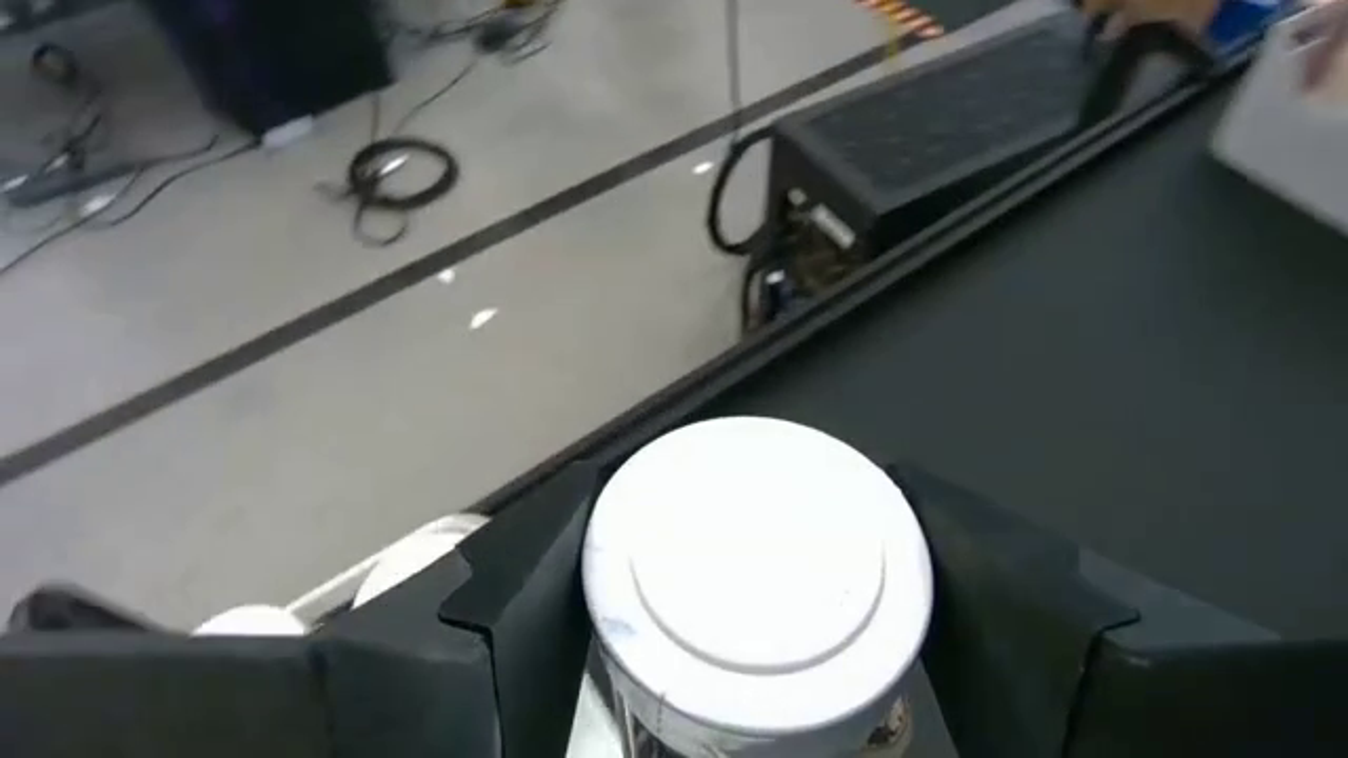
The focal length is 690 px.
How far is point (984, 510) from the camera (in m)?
0.085
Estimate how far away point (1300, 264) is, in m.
0.419
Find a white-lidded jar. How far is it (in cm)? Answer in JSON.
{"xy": [755, 565], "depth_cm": 8.7}
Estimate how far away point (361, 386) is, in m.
1.457
